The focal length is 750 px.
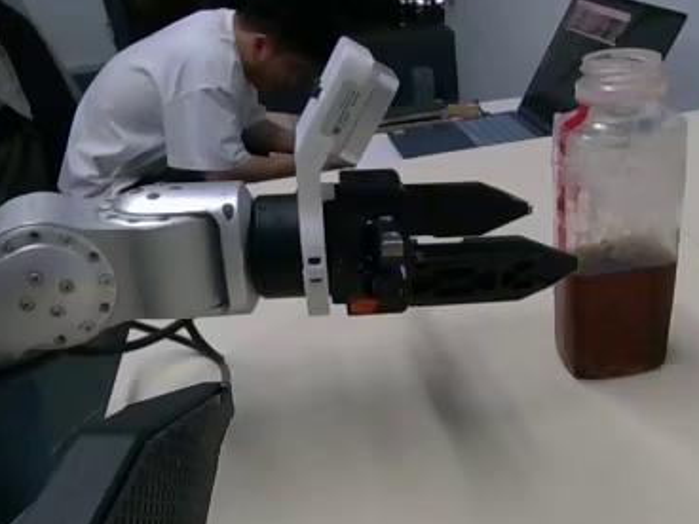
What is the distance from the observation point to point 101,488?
6.9cm

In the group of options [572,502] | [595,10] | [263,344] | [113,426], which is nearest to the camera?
[113,426]

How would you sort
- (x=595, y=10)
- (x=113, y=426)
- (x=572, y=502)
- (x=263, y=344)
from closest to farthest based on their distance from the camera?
(x=113, y=426) → (x=572, y=502) → (x=263, y=344) → (x=595, y=10)

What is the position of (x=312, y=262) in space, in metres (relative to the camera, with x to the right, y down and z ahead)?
(-0.015, 0.001, 0.315)

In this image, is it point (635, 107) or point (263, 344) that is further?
point (263, 344)

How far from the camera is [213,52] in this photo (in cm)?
120.7

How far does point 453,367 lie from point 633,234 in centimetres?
11.7

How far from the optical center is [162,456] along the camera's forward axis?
0.08 metres

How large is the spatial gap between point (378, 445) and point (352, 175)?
12.4 centimetres

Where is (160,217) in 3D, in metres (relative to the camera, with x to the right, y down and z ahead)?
(-0.076, -0.017, 0.314)

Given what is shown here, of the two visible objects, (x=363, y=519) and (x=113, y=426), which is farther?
(x=363, y=519)

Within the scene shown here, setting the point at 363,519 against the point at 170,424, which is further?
the point at 363,519

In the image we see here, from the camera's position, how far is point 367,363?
0.41 meters

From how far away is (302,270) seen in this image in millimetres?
319

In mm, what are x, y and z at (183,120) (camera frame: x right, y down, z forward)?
(-254, -214, 1206)

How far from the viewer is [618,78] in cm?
31.9

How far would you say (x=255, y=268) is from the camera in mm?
324

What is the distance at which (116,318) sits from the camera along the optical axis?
31.8 cm

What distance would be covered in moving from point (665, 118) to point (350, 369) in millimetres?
199

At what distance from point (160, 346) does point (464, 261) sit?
0.712 feet

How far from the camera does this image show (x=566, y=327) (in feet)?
1.18

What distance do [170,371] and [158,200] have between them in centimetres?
14.0

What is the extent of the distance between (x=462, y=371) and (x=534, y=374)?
37 mm
